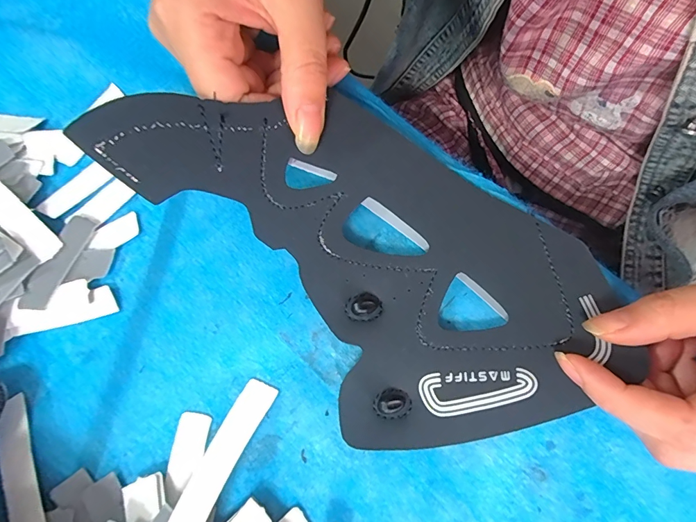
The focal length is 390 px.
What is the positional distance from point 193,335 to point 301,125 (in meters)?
0.102

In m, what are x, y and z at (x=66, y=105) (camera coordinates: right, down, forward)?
(-0.143, -0.080, 0.221)

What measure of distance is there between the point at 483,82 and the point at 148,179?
11.23 inches

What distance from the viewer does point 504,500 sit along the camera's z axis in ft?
0.512

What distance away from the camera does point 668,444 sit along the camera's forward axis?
123 mm

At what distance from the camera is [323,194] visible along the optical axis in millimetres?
182

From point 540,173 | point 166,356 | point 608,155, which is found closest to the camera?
point 166,356

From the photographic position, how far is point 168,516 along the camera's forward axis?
0.150 metres

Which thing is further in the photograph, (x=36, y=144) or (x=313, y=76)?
(x=36, y=144)

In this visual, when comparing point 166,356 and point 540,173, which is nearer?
point 166,356

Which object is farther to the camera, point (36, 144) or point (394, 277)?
point (36, 144)

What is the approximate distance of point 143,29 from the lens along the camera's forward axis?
0.233 meters

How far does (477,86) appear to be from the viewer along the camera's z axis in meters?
0.335

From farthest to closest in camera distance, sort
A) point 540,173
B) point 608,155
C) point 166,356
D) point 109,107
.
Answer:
point 540,173, point 608,155, point 166,356, point 109,107

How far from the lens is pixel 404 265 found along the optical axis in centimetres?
17.9

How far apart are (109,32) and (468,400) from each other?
10.47 inches

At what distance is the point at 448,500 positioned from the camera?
0.155 m

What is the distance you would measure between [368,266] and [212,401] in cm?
8.8

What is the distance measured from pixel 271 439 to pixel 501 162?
29.9 cm

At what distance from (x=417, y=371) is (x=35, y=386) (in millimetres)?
162

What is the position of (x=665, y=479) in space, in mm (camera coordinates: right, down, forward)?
(131, 90, 149)

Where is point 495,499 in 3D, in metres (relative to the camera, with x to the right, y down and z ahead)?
(0.061, 0.098, 0.156)

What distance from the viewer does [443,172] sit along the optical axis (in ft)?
0.628
